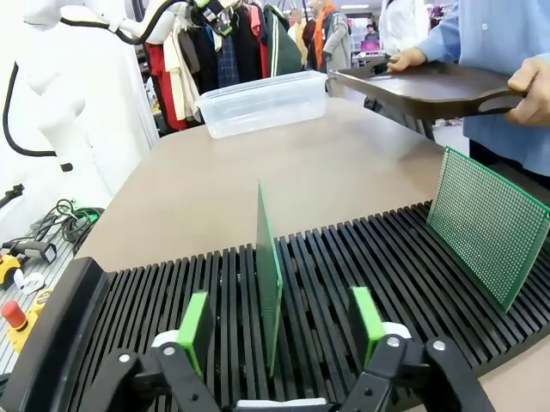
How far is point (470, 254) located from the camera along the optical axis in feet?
0.666

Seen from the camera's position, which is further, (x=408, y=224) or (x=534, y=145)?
(x=534, y=145)

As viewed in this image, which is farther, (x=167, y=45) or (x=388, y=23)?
(x=388, y=23)

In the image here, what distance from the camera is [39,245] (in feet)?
2.075

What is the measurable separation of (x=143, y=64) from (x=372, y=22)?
27.851 ft

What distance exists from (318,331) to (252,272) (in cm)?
8.1

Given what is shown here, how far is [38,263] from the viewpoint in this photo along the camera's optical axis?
635mm

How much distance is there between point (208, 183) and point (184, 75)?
1.573 metres

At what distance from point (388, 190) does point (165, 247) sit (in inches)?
10.84

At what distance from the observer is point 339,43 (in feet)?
9.234

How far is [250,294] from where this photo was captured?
8.88 inches

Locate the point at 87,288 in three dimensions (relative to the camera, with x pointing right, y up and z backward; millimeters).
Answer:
(-174, -70, -243)

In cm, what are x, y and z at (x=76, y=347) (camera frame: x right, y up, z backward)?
(-15.8, -10.7, -19.5)

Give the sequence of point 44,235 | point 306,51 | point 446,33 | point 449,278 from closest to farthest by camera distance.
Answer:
point 449,278 → point 446,33 → point 44,235 → point 306,51

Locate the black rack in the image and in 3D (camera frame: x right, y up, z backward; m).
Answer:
(361, 258), at (0.069, -0.037, -0.240)

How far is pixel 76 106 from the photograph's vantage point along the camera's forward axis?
73.8 cm

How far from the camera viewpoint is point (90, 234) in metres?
0.417

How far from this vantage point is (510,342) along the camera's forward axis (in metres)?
0.137
